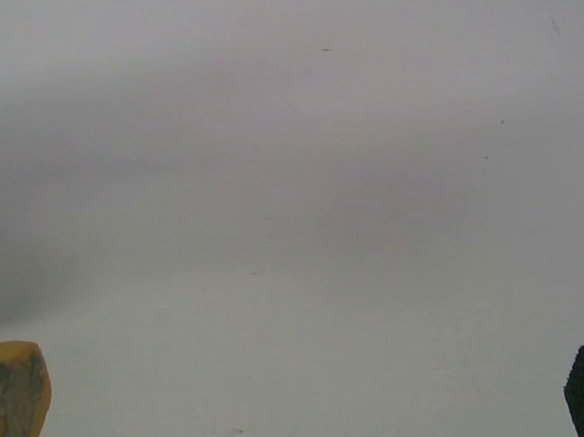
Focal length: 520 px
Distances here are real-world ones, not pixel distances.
The Euclidean distance from point column 135, row 221 to point column 83, row 45 measures 16 centimeters.
Point column 135, row 221 lies at roughly 32 centimeters from the camera.
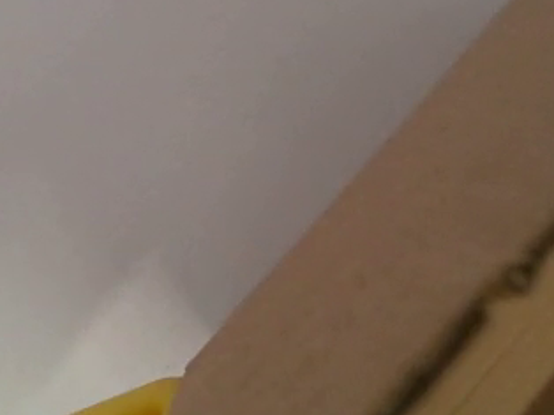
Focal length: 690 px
The Euclidean distance from point column 127, row 136 to point column 262, row 66 measures 5 centimeters.
Point column 127, row 136 lies at roughly 21 centimeters from the camera.
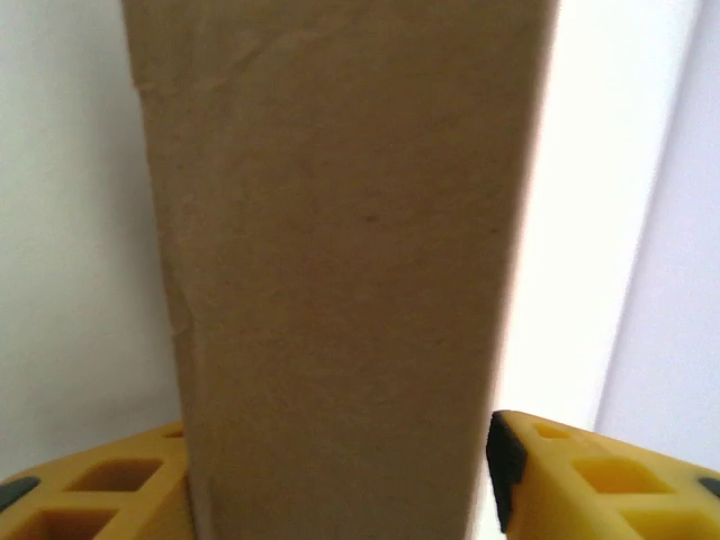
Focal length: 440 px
The Euclidean distance from point column 435, row 485 to point column 549, row 204 measures 21 centimeters.
Point column 102, row 236 lies at roughly 9 centimeters from the camera.
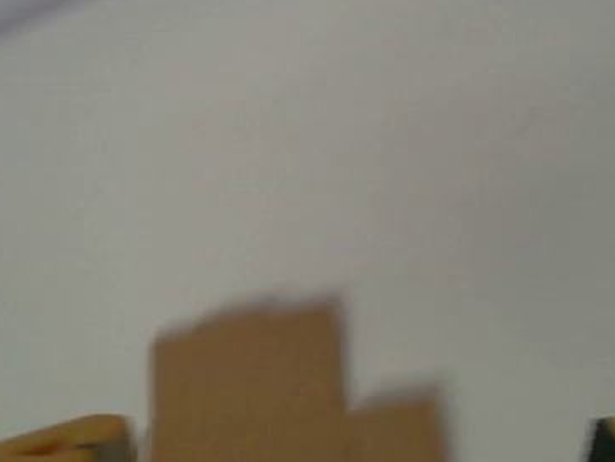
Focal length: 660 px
The Euclidean distance from point column 224, row 452 to point column 395, row 314 measures 9 centimeters.
Point column 395, row 314 lies at roughly 28 centimeters from the camera.
